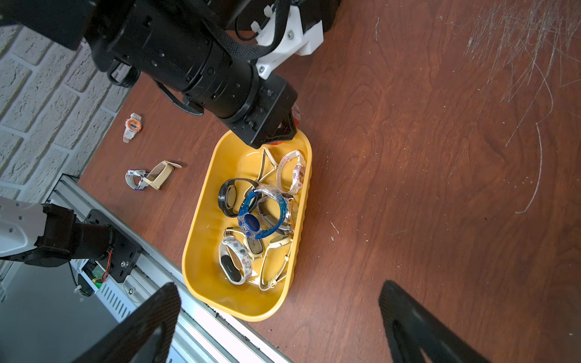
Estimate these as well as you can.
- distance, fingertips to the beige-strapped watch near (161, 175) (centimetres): 40.7
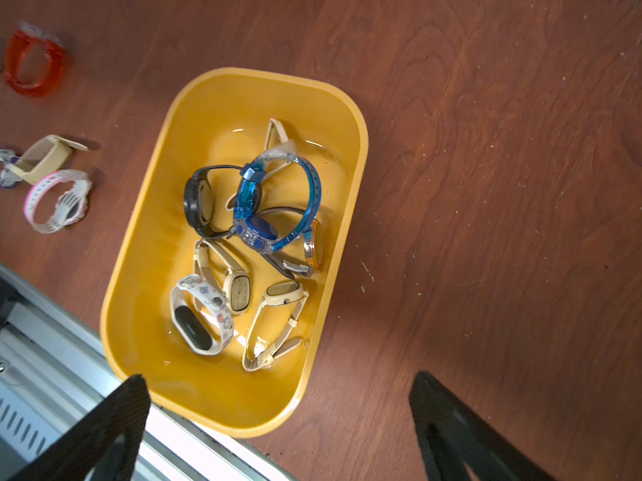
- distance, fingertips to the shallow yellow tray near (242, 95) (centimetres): 22.0
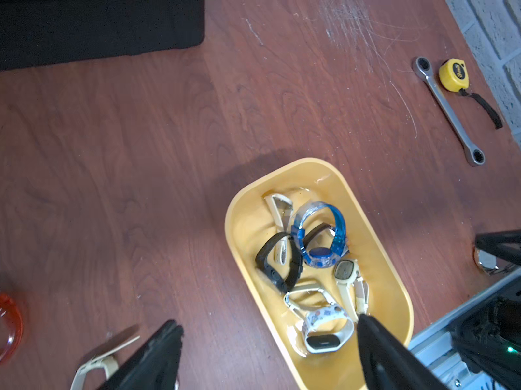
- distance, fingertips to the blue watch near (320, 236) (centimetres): 22.7
